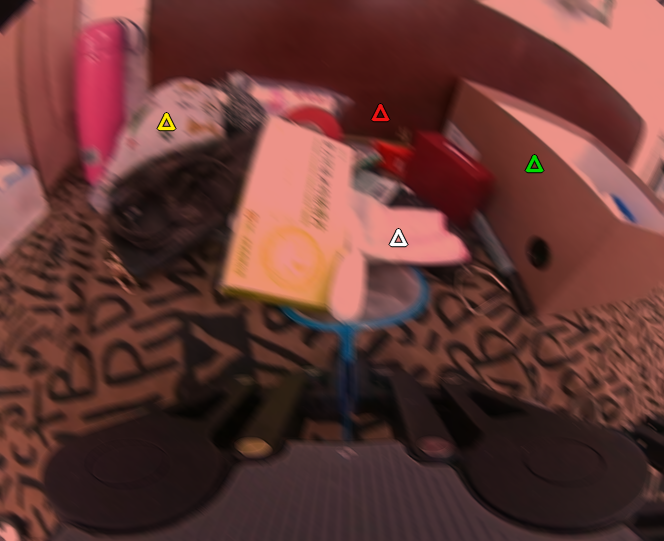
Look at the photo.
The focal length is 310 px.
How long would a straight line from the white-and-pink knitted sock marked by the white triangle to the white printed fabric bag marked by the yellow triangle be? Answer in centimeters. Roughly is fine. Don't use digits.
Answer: eighteen centimetres
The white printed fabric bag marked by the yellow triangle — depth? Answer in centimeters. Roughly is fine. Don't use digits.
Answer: seventeen centimetres
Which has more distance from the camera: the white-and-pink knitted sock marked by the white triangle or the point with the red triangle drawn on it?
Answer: the point with the red triangle drawn on it
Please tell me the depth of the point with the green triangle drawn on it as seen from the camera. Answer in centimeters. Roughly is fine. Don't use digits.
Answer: twenty-one centimetres
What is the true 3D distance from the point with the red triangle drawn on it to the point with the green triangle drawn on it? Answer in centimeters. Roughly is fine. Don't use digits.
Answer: twenty centimetres
